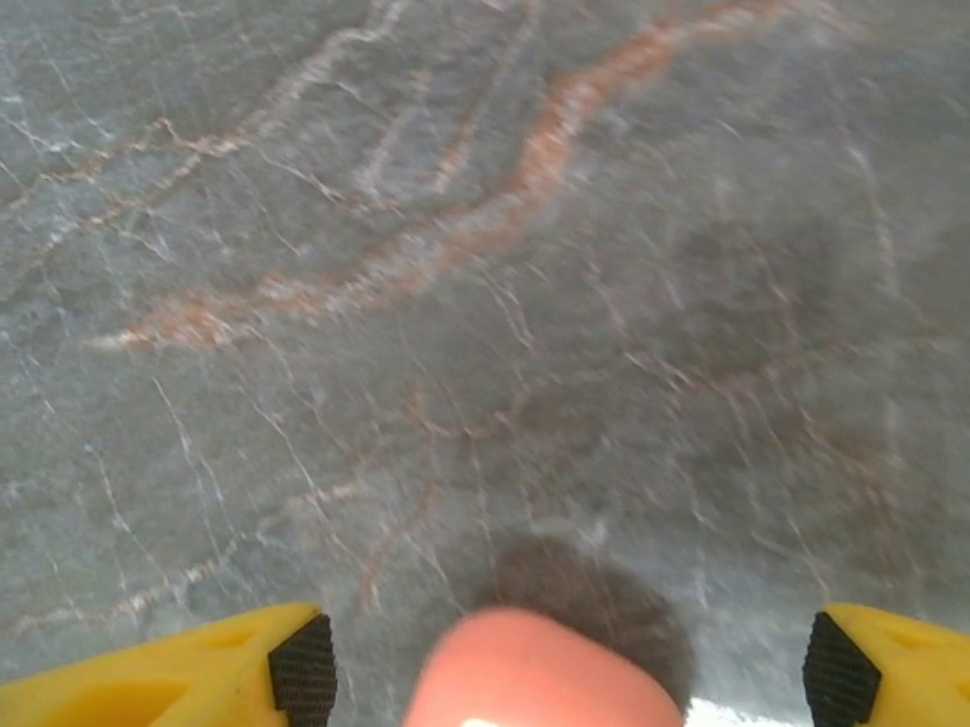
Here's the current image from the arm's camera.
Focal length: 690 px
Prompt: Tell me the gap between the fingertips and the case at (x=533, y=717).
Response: Approx. 1.7 cm

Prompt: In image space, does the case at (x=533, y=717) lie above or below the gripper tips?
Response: Below

